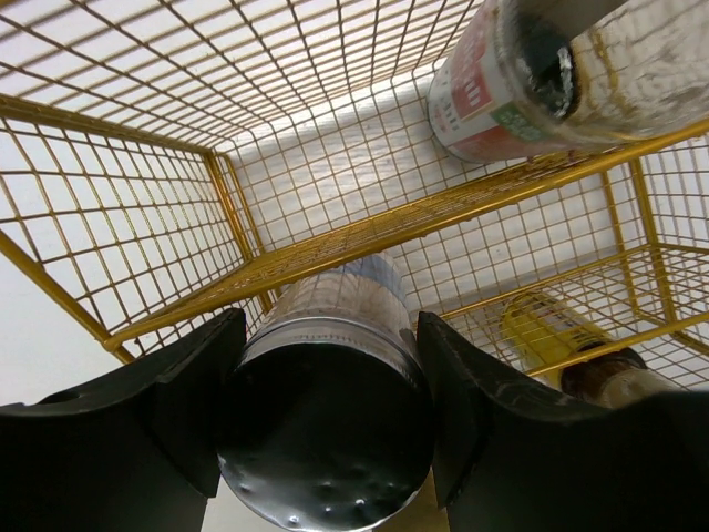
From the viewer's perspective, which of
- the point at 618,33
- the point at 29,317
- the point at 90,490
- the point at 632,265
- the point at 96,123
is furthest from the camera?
the point at 29,317

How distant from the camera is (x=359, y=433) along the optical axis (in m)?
0.107

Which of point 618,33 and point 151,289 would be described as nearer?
point 618,33

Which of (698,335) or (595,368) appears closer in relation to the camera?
(595,368)

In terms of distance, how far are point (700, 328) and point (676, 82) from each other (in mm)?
302

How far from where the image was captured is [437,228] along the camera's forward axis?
0.121 metres

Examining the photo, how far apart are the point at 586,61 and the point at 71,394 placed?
13.3 centimetres

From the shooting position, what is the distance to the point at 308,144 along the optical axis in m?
0.306

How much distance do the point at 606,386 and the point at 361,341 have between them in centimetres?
11.6

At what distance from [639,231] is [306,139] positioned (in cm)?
24.8

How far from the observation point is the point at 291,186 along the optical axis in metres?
0.312

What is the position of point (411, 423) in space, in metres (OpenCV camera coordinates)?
(0.016, 0.037, 0.105)

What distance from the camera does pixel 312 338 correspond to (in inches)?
4.20

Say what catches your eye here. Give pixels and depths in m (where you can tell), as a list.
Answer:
- gold wire rack (366,227)
- white bottle (332,294): 0.138 m

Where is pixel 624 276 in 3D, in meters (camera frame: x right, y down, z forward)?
(0.203, 0.005, 0.315)

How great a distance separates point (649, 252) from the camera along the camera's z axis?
12.01 inches

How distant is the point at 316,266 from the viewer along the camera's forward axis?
128 millimetres

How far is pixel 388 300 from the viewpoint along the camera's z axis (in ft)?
0.499
